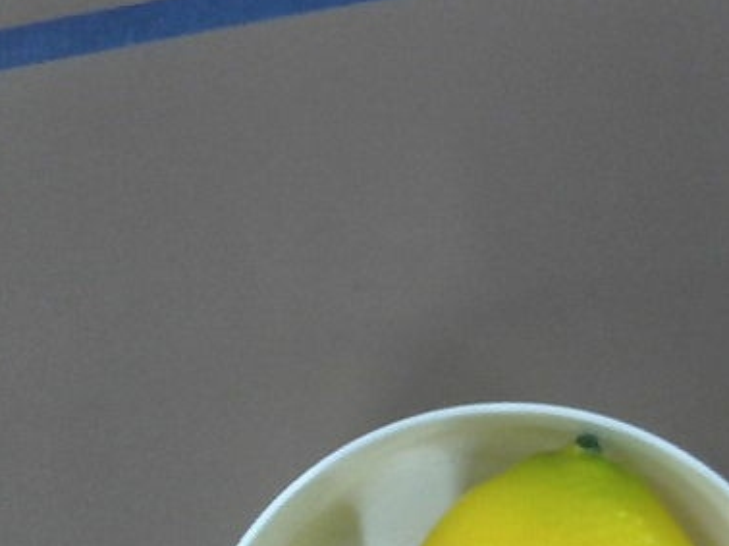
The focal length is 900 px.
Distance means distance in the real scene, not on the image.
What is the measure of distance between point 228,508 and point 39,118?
0.354ft

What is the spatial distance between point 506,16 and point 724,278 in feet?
0.272

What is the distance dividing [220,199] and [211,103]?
24 millimetres

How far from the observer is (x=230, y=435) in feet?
0.725

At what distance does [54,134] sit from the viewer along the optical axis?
230 mm

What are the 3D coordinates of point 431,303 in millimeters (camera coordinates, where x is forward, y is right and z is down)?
(219, 16, 8)

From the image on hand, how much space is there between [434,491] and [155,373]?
7.5 centimetres

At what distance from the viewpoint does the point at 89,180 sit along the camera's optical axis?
22.8cm

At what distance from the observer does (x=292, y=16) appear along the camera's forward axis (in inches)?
8.94

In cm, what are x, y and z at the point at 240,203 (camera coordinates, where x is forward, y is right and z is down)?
(22.5, -3.1, -1.7)

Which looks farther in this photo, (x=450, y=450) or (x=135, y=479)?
(x=135, y=479)

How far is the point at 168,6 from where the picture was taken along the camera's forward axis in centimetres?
23.0

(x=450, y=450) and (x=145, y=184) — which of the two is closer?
(x=450, y=450)

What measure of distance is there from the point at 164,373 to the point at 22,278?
43 millimetres

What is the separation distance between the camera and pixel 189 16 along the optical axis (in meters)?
0.229

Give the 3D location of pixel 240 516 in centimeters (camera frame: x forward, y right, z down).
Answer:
(22.0, -3.0, 6.0)

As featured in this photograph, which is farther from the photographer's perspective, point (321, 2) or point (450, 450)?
point (321, 2)

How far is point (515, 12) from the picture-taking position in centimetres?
22.2

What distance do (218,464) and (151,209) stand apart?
0.065 m

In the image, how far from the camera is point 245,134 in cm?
22.6

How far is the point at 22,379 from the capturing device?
22.6 centimetres
